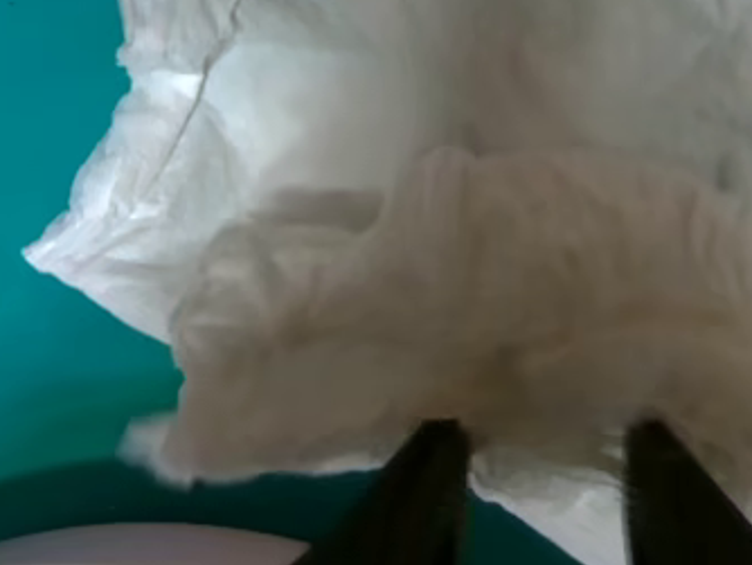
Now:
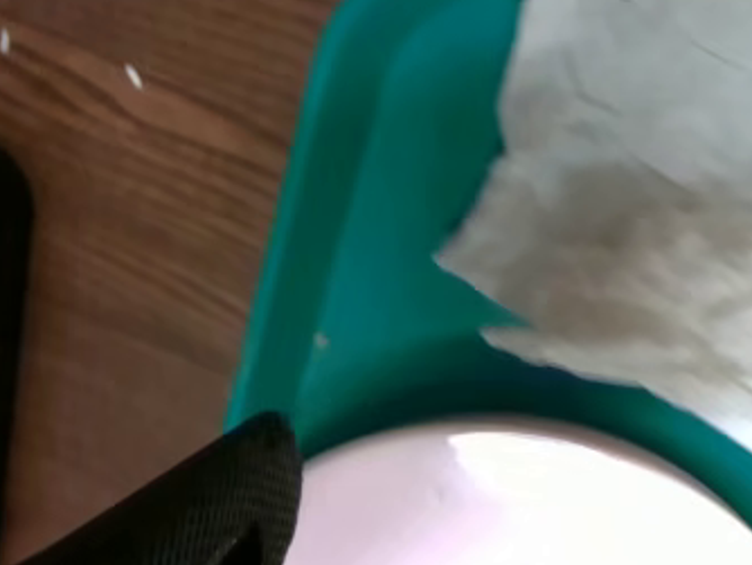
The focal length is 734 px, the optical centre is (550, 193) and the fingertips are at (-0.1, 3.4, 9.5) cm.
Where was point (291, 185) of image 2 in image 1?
out of view
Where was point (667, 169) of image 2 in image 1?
[461, 82]
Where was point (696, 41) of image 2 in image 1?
out of view
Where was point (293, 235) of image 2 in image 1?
out of view
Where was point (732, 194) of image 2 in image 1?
[585, 129]
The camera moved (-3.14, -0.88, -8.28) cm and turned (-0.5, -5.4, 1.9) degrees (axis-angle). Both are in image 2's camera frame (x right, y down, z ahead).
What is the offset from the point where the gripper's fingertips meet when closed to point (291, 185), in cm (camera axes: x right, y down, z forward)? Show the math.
Same point in image 1: out of view, so can't triangulate
Estimated depth ≈ 18.0 cm
Right of the camera = (x - centre x) · depth / focal length = (291 - 550) · 18.0 / 734 = -6.4 cm
Down from the camera = (y - centre y) · depth / focal length = (185 - 193) · 18.0 / 734 = -0.2 cm
From the fingertips = (right, down, depth) - fingertips = (-6.4, -0.2, 18.0) - (-0.1, 3.4, 9.5) = (-6.3, -3.6, 8.5) cm
Between the fingers? no
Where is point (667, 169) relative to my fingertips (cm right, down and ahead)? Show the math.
Same point in image 1: (461, 82)
Lens distortion: small
Without the rotation = (461, 82) rotated by (0.5, 5.4, -1.9) degrees = (527, 78)
Shift in x = 527 - 667 = -140 px
Pixels from centre = 527 - 550 = -23 px
Depth = (focal length · move right - pixels from centre · move ahead) / shift = (734 · (-3.14) - (-23) · (-8.28)) / (-140) = (-2304.76 - 190.44) / (-140) = -2495.2 / (-140) = 17.8 cm
Right of the camera = (x - centre x) · depth / focal length = (667 - 550) · 17.8 / 734 = 2.8 cm
Down from the camera = (y - centre y) · depth / focal length = (169 - 193) · 17.8 / 734 = -0.6 cm
From the fingertips = (right, down, depth) - fingertips = (2.8, -0.6, 17.8) - (-0.1, 3.4, 9.5) = (2.9, -4.0, 8.3) cm
Between the fingers? no
